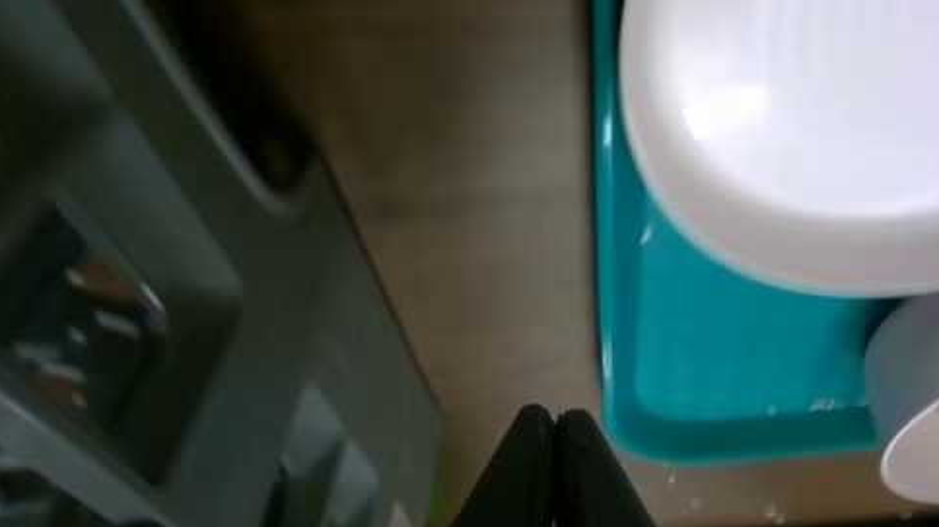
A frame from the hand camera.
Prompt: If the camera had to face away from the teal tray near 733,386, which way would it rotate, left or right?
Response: left

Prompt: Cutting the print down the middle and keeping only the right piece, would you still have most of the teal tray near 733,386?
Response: yes

